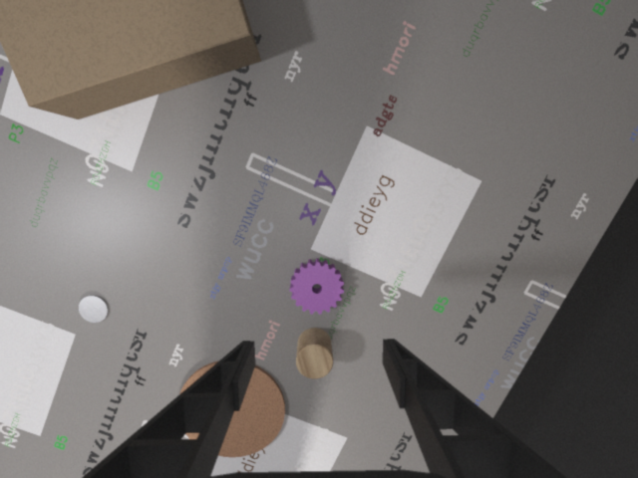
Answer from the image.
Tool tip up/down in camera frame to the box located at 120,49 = up
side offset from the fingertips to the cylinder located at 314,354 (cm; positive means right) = -0.3
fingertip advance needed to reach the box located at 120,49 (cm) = 7.4
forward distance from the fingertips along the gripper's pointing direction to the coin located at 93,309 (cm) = 12.0
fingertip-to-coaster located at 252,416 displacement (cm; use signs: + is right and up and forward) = -5.8, -12.6, 12.2
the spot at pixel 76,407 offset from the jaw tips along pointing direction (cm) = 12.4
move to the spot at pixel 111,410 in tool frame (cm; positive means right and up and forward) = -18.4, -12.1, 12.4
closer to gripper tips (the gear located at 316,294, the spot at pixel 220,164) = gear located at 316,294
